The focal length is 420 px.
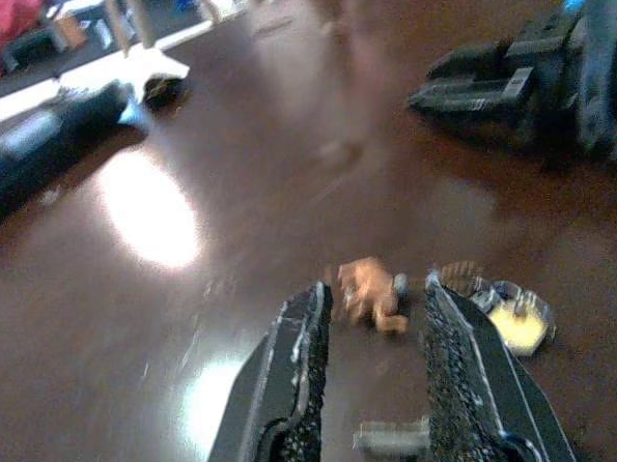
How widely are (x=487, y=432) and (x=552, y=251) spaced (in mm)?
163

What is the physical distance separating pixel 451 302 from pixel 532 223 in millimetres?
153

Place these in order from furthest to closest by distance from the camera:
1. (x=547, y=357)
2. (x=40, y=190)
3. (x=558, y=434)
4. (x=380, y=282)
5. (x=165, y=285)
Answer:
(x=40, y=190)
(x=165, y=285)
(x=380, y=282)
(x=547, y=357)
(x=558, y=434)

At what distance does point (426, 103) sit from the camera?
0.282 m

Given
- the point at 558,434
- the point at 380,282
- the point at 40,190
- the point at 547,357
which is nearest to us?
the point at 558,434

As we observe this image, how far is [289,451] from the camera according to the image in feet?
0.215

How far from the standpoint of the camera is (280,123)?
0.365 meters

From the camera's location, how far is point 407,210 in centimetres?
25.6

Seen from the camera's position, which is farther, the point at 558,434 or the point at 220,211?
the point at 220,211

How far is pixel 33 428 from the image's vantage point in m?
0.208

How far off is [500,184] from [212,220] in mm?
187

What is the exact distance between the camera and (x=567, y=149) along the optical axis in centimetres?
24.5

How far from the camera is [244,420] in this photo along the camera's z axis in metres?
0.068

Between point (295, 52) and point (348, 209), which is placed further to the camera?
point (295, 52)

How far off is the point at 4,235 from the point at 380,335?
1.121ft

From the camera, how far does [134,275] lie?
0.910 ft

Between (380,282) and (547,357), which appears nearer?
(547,357)

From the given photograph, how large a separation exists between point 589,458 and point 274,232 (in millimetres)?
189

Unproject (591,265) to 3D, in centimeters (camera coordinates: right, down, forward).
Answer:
(12.8, 1.6, 18.8)

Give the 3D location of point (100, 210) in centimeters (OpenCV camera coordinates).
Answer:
(-17.2, -1.7, 34.9)

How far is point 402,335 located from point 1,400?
0.704ft

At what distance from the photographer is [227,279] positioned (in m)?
0.249

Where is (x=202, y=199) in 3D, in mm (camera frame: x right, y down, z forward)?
(-78, -24, 314)
